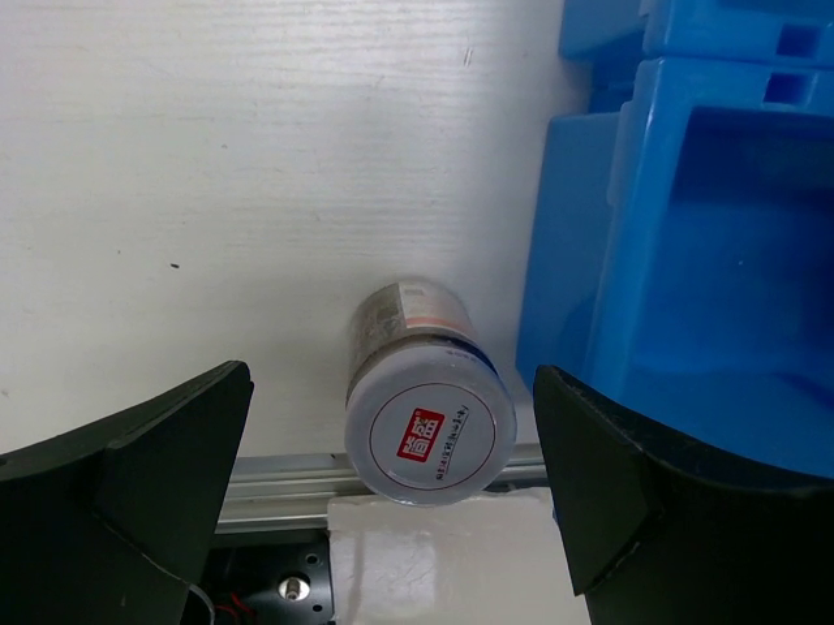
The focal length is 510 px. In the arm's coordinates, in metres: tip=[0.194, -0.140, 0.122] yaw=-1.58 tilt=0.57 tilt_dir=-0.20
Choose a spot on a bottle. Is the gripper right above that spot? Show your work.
Bottle: at (424, 430)
Spot straight below the gripper: (371, 280)
Offset right in the image ≈ 0.013 m
Offset up in the image ≈ -0.030 m
Image right, in the arm's axes = (cos(yaw), sin(yaw)) = (cos(-1.58), sin(-1.58)) = (-0.009, -1.000)
Image up, in the arm's axes = (-sin(yaw), cos(yaw)) = (1.000, -0.009)
Move = offset right × image right + offset up × image up = 0.013 × (-0.009, -1.000) + (-0.030) × (1.000, -0.009) = (-0.030, -0.013) m
Target = tip + move = (0.194, -0.140) + (-0.030, -0.013) = (0.164, -0.153) m
Length of the move = √((-0.030)² + (-0.013)²) = 0.033 m
Lined up (within 0.02 m)? 0.033 ≥ 0.02, so no
